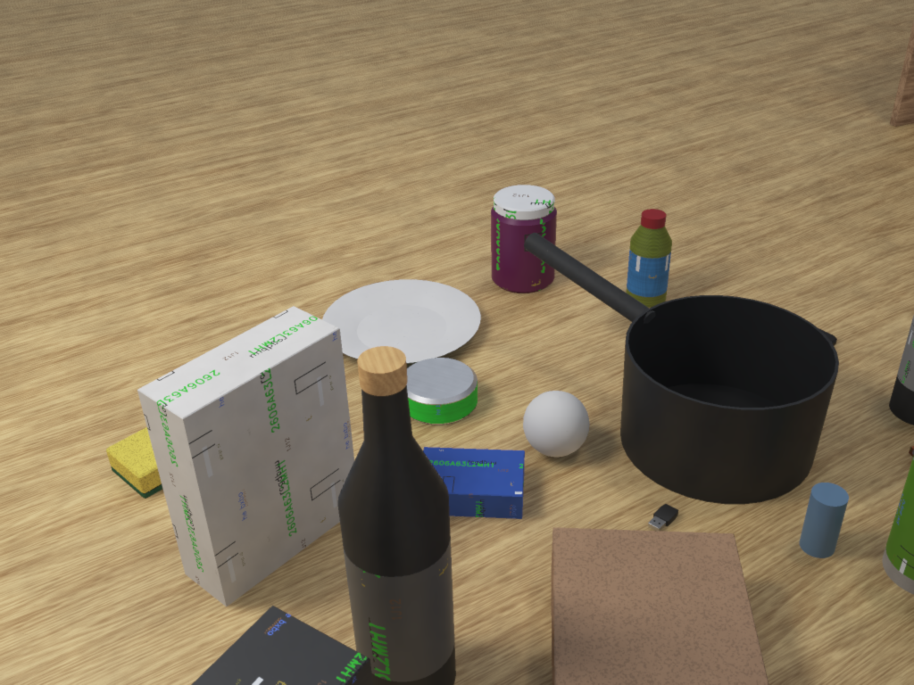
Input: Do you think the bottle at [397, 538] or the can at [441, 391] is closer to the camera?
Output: Of the bottle at [397, 538] and the can at [441, 391], nearest the camera position is the bottle.
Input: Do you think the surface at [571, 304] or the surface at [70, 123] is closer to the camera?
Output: Of the surface at [571, 304] and the surface at [70, 123], nearest the camera position is the surface at [571, 304].
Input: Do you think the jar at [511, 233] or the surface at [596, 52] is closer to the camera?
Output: Of the jar at [511, 233] and the surface at [596, 52], nearest the camera position is the jar at [511, 233].
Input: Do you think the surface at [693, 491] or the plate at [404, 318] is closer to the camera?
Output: Of the surface at [693, 491] and the plate at [404, 318], nearest the camera position is the surface at [693, 491].
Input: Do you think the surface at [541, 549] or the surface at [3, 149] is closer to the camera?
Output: Of the surface at [541, 549] and the surface at [3, 149], nearest the camera position is the surface at [541, 549].
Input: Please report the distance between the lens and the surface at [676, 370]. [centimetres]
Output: The photo places the surface at [676, 370] at a depth of 104.7 centimetres.
